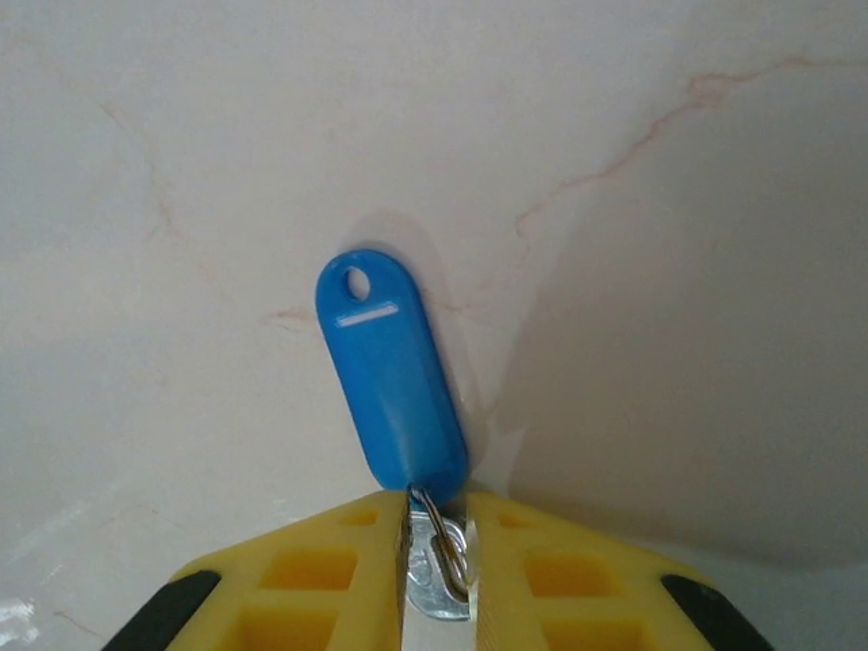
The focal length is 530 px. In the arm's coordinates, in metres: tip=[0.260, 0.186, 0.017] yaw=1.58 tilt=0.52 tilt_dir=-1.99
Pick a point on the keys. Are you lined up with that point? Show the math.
Keys: pixel (391, 381)
Where the gripper would land: (439, 515)
Offset right in the picture: about -0.010 m
Offset up in the picture: about 0.023 m
Picture right, in the arm's axes = (cos(yaw), sin(yaw)) = (cos(1.58), sin(1.58)) = (-0.009, 1.000)
Picture up, in the arm's axes = (-sin(yaw), cos(yaw)) = (-1.000, -0.009)
Move = offset right * picture right + offset up * picture up = -0.010 * (-0.009, 1.000) + 0.023 * (-1.000, -0.009) = (-0.023, -0.010) m
Target = tip + move = (0.260, 0.186) + (-0.023, -0.010) = (0.237, 0.176) m
Length of the move = sqrt((-0.023)^2 + (-0.010)^2) = 0.025 m
Lined up (within 0.02 m)? 0.025 >= 0.02, so no
